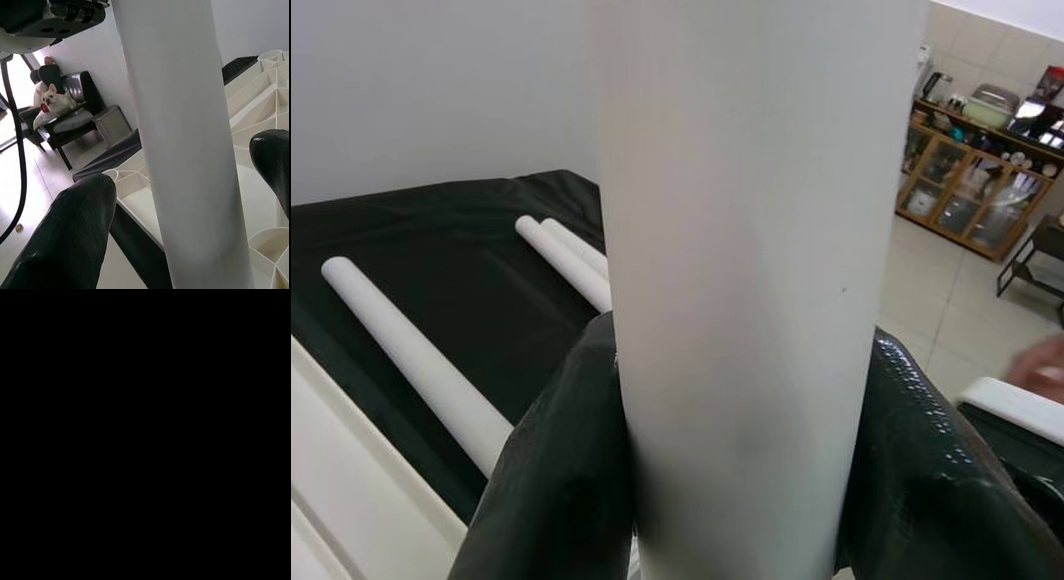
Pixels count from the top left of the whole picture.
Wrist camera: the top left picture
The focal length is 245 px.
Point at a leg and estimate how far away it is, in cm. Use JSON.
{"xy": [189, 151], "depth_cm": 8.5}
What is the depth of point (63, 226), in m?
0.064
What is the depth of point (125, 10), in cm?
8.5
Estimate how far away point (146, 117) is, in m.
0.089
